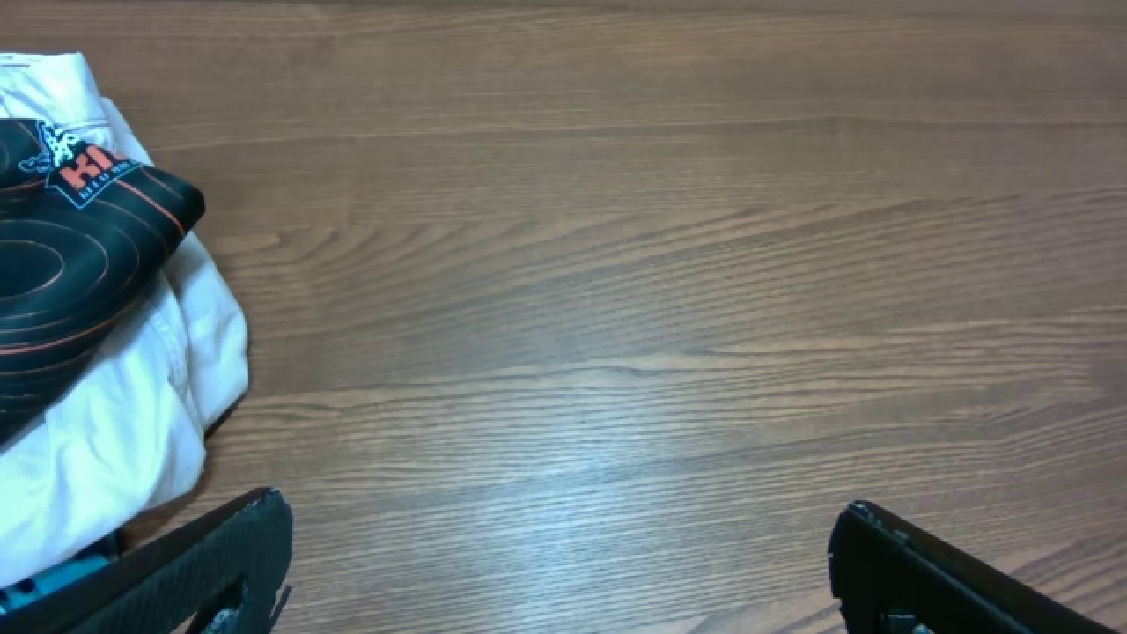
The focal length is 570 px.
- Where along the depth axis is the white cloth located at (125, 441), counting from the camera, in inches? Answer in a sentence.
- The camera is 10.8 inches from the white cloth located at (125, 441).
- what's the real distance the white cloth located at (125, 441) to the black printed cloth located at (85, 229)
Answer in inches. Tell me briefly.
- Around 4.1 inches.
